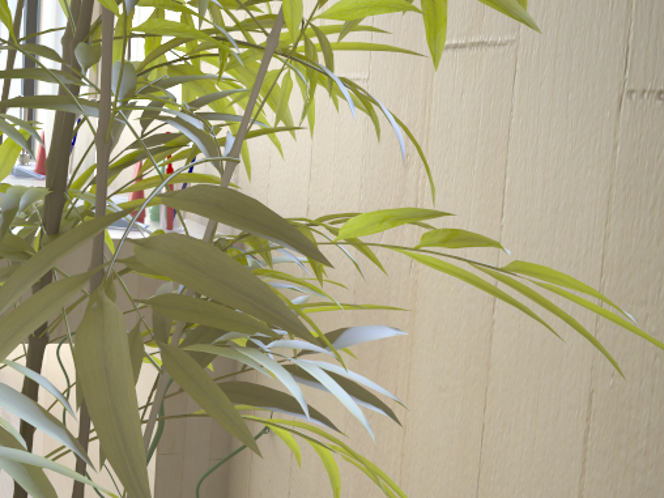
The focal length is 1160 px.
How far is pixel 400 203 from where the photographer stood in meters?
1.42

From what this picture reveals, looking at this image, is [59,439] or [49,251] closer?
[49,251]

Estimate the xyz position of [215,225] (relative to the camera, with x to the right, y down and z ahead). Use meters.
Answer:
(-0.07, -0.01, 0.70)

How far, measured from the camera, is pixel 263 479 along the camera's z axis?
6.12 feet

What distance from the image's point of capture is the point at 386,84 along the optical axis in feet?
4.82

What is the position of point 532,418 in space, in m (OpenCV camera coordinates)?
(0.20, 0.17, 1.14)

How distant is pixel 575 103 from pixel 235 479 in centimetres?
112

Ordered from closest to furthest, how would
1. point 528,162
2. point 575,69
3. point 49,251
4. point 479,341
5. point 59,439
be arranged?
point 49,251, point 59,439, point 575,69, point 528,162, point 479,341

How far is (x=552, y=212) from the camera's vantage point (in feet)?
3.67

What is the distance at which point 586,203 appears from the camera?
3.50ft

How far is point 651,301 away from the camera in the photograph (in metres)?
0.98

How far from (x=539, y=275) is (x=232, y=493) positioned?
151cm

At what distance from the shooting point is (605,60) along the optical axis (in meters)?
1.04

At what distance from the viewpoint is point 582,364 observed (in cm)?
107

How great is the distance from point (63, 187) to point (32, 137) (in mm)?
3694

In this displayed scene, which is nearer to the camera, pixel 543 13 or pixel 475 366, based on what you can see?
pixel 543 13

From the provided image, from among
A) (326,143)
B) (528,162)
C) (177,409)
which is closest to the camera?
(528,162)

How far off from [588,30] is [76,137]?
2.65m

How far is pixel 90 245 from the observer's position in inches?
74.1

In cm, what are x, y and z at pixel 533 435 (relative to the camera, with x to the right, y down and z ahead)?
(20, 18, 114)

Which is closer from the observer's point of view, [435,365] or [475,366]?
[475,366]

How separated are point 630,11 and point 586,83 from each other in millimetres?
83

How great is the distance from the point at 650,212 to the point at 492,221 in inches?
10.1
